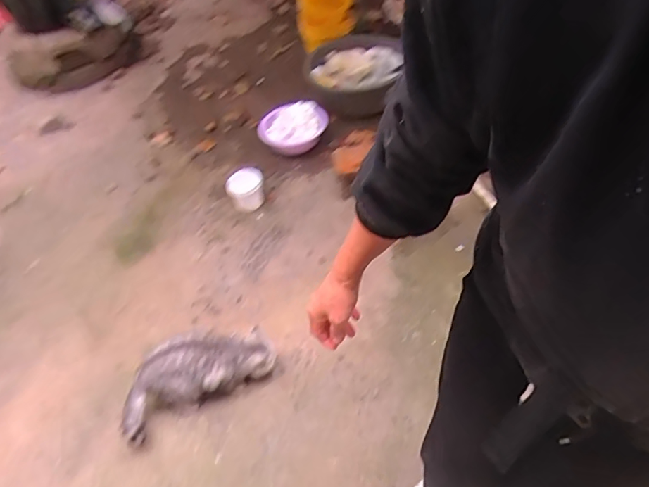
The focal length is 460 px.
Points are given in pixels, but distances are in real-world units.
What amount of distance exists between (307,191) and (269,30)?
111.6cm

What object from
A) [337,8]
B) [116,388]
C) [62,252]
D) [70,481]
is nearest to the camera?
[70,481]

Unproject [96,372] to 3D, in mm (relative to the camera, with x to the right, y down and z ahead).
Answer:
(-695, 393, 1405)

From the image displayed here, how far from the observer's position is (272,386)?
1.361 meters

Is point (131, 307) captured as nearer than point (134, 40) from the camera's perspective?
Yes

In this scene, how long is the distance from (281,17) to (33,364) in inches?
80.10

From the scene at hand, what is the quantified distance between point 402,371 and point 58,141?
5.528 ft

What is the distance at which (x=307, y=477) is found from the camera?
1.222 metres

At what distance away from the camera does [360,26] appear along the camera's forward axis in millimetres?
2426

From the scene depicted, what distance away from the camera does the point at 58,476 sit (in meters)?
1.240

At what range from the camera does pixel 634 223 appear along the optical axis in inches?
9.09

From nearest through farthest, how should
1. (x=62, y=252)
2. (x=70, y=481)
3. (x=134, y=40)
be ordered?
(x=70, y=481), (x=62, y=252), (x=134, y=40)

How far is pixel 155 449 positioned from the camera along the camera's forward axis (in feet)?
4.167

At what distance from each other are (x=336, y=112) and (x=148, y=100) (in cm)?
88.7

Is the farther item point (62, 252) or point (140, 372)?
point (62, 252)

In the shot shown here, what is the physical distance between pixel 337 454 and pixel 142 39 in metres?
2.046

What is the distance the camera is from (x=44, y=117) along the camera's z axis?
2020mm

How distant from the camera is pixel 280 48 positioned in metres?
2.360

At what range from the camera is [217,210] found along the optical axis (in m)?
1.800

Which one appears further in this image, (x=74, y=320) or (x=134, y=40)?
(x=134, y=40)

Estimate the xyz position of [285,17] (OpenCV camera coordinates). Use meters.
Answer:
(-0.211, -1.220, 2.497)

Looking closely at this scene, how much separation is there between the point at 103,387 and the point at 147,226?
2.040 ft

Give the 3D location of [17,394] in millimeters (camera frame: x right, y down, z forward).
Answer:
(-889, 438, 1340)
